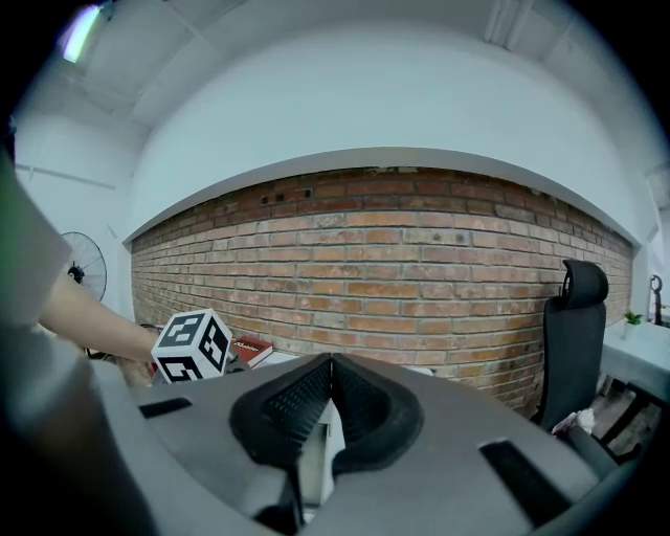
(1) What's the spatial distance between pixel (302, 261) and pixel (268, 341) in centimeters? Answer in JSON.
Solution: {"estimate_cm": 36.1}
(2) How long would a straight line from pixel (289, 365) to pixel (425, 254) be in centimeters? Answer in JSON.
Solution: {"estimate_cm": 50.0}
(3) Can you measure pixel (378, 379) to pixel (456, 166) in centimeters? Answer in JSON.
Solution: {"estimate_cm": 60.9}
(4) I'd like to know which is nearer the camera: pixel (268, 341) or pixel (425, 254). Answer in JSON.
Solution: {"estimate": "pixel (425, 254)"}
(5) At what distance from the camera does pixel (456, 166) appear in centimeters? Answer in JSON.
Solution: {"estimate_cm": 37.1}
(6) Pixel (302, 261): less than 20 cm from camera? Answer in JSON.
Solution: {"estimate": false}
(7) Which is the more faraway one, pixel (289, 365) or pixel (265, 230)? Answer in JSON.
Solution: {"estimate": "pixel (265, 230)"}
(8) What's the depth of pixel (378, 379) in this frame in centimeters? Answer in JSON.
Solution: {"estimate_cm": 7.0}
